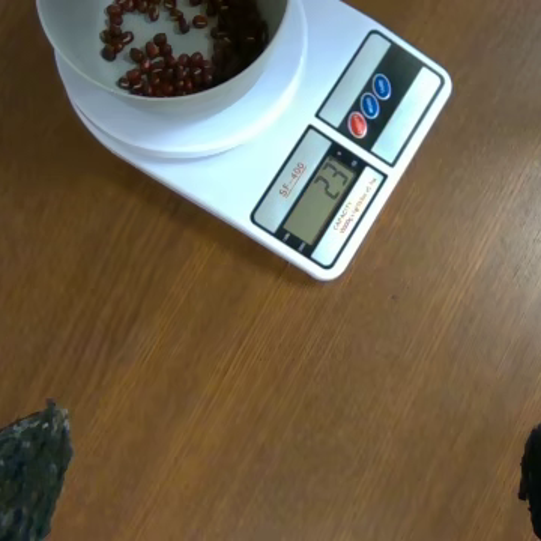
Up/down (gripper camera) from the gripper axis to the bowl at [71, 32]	Up.
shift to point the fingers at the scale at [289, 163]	Left: 0.9 cm and up: 0.4 cm.
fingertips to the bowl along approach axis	19.8 cm.
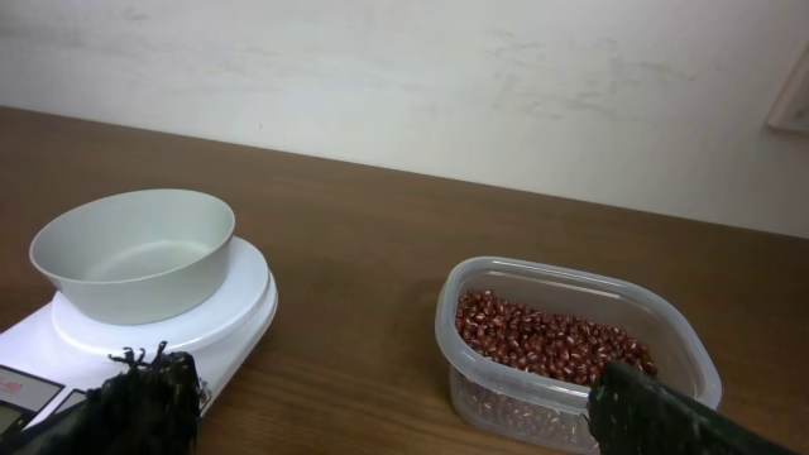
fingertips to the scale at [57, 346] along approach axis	13.4 cm.
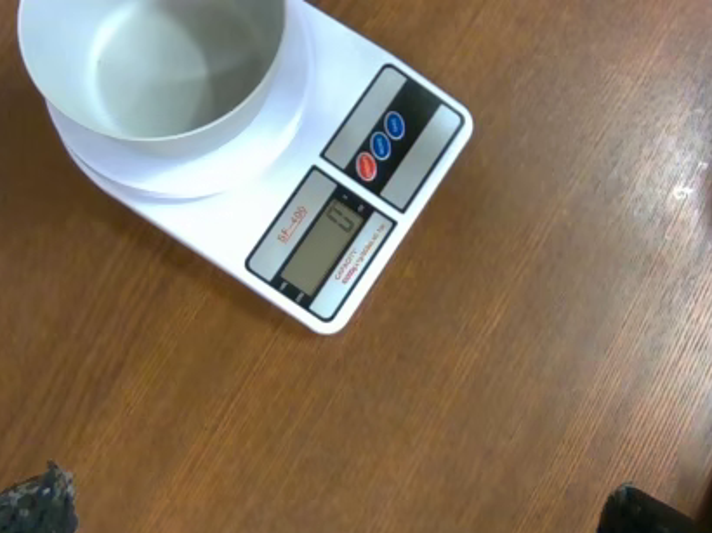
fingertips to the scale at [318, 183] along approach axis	23.6 cm.
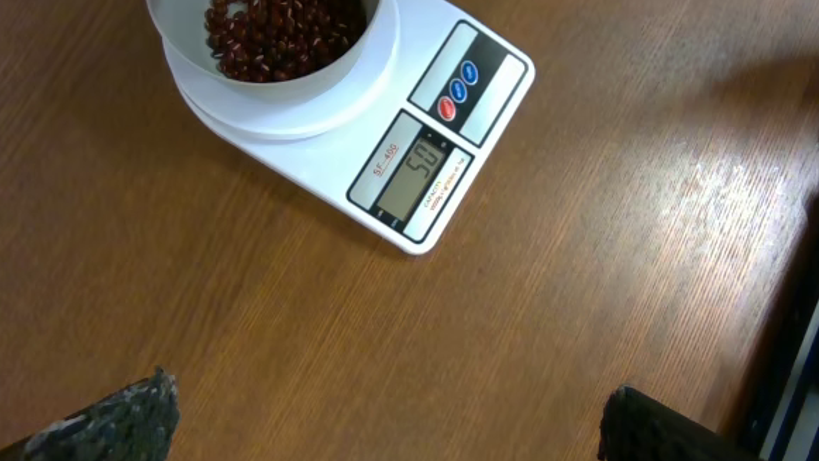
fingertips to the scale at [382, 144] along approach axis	21.2 cm.
